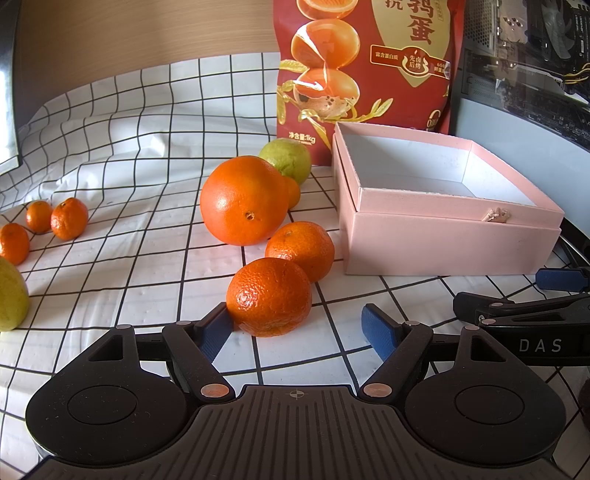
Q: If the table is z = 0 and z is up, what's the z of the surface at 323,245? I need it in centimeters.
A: 3.2 centimeters
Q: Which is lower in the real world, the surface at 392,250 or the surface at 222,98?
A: the surface at 392,250
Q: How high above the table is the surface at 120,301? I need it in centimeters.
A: 0.0 centimeters
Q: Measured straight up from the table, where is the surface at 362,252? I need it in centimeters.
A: 2.1 centimeters
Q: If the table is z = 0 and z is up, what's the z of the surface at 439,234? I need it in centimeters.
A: 3.9 centimeters
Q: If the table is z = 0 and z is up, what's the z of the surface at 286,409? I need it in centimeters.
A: 7.2 centimeters
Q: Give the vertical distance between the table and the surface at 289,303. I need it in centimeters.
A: 3.3 centimeters
